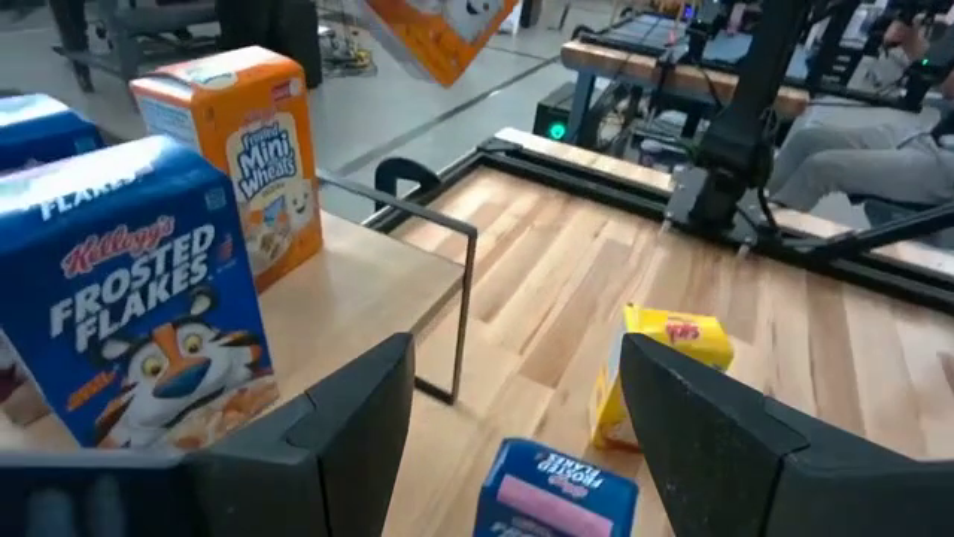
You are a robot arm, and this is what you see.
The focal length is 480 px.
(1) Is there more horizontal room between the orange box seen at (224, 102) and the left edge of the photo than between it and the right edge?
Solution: no
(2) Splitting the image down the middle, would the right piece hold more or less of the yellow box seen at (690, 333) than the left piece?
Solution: more
